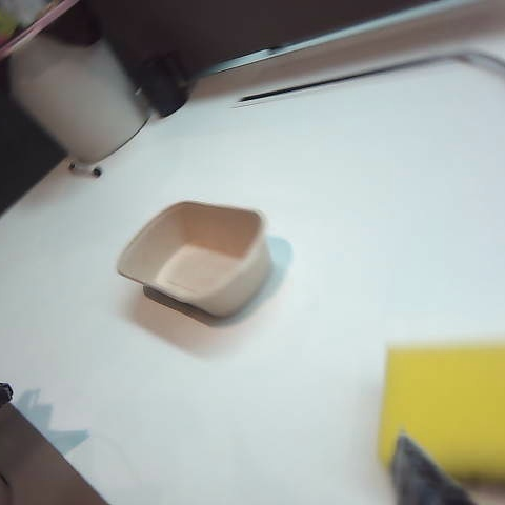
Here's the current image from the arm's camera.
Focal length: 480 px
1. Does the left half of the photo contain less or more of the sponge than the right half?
Less.
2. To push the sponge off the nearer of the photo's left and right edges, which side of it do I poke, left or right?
Left.
